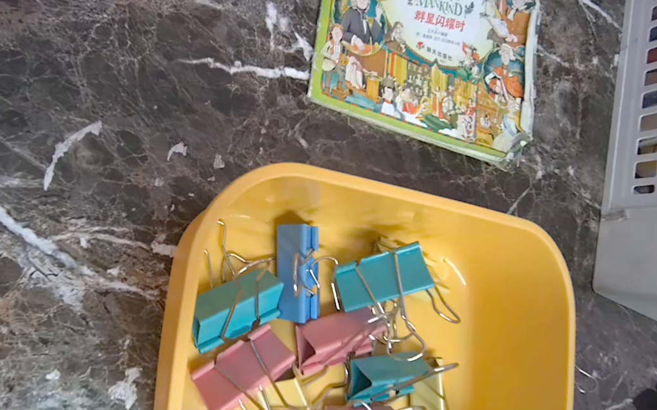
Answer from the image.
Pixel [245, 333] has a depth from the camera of 22.7cm.
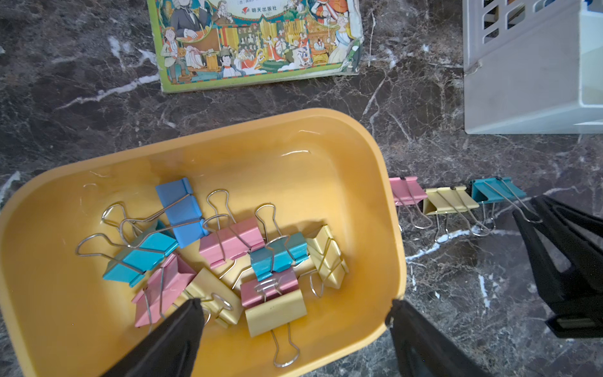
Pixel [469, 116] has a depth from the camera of 24.0cm.
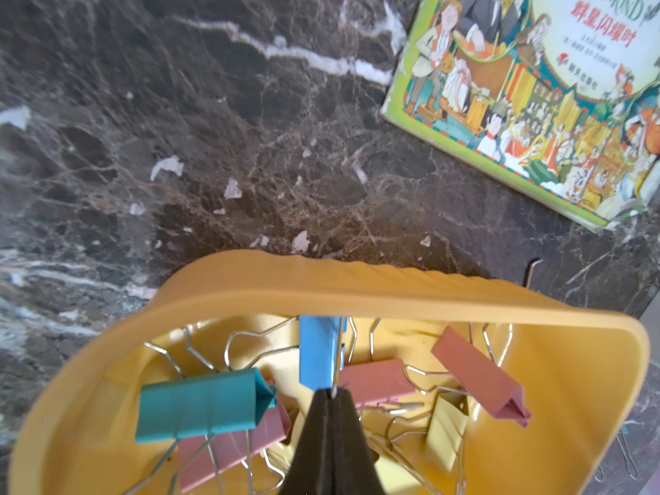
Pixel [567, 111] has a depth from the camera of 14.5cm.
